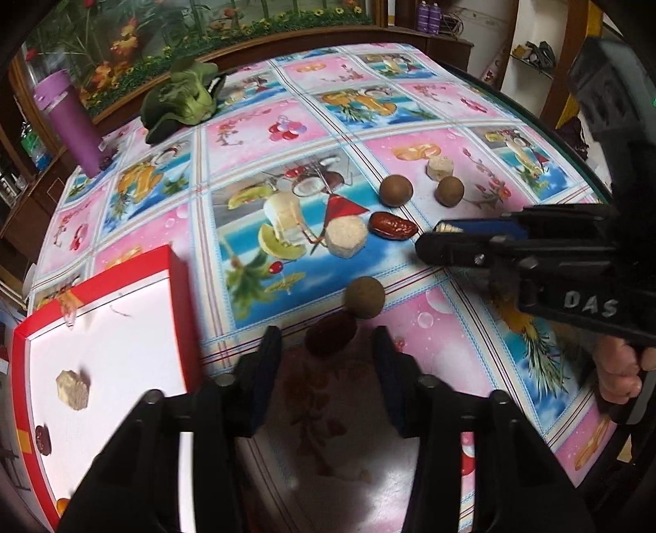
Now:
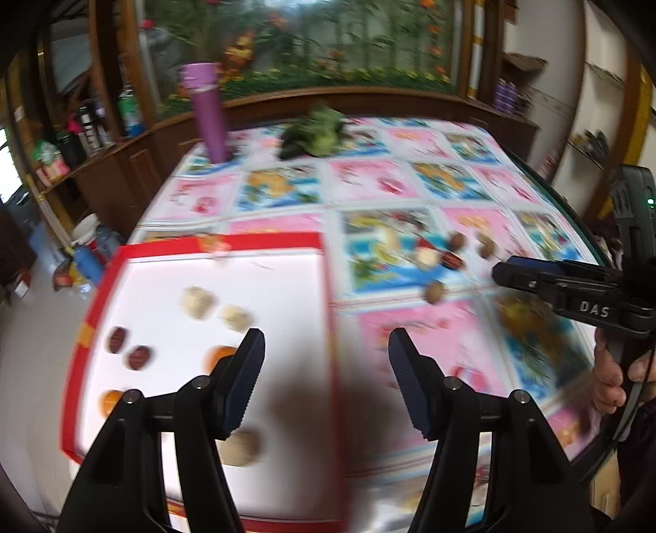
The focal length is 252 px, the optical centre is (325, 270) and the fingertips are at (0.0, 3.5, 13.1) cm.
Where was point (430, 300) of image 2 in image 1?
[361, 311]
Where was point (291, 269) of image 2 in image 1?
[148, 309]
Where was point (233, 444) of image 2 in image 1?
out of view
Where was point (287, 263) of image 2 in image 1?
[143, 300]
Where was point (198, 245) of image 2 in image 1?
[60, 307]
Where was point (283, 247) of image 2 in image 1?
[133, 281]
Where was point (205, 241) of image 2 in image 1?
[65, 300]
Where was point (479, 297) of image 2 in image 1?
[449, 282]
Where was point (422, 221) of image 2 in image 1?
[335, 169]
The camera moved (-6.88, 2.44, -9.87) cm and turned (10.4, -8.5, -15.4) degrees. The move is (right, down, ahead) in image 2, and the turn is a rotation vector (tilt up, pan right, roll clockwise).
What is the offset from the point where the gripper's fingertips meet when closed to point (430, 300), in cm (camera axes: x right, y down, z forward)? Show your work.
Match in image 1: (361, 311)
Lens distortion: small
Without the rotation = (361, 311) rotated by (-10.4, 8.5, 15.4) degrees = (383, 376)
Disparity in y = 376 − 300 = 76 px
Pixels from centre = 376 − 270 = 106 px
Depth = (focal length × move down − pixels from centre × move ahead) / disparity = (252 × 2.44 − 106 × (-9.87)) / 76 = (614.88 − (-1046.22)) / 76 = 1661.1 / 76 = 21.9 cm
Right of the camera ≈ 9.7 cm
Down from the camera ≈ 2.7 cm
Offset = (right, down, depth) − fingertips = (9.7, 2.7, 21.9) − (0.0, 3.5, 13.1) = (9.7, -0.8, 8.8) cm
Would closing now pinch that exact spot? no
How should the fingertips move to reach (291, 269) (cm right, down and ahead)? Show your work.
Match in image 1: (148, 309)
Lens distortion: too large to triangulate
Depth by eye ≈ 25.0 cm
Right of the camera = (x − centre x) × depth / focal length = (291 − 325) × 25.0 / 252 = -3.4 cm
Down from the camera = (y − centre y) × depth / focal length = (269 − 270) × 25.0 / 252 = -0.1 cm
Offset = (right, down, depth) − fingertips = (-3.4, -0.1, 25.0) − (0.0, 3.5, 13.1) = (-3.4, -3.6, 11.9) cm
Would closing now pinch that exact spot? no
